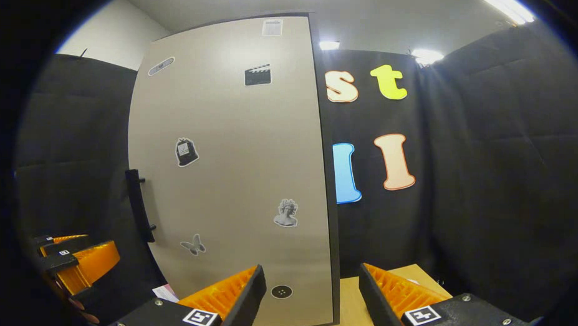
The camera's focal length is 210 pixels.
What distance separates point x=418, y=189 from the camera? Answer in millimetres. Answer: Around 845 mm
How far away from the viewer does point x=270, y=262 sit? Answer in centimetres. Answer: Around 30.5 cm
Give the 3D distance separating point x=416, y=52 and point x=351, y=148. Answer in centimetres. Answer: Around 103.7 cm
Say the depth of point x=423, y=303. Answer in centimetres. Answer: Around 5.9 cm
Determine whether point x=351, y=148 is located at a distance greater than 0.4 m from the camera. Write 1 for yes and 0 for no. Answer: 1
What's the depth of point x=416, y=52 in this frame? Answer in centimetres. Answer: Around 100.9 cm
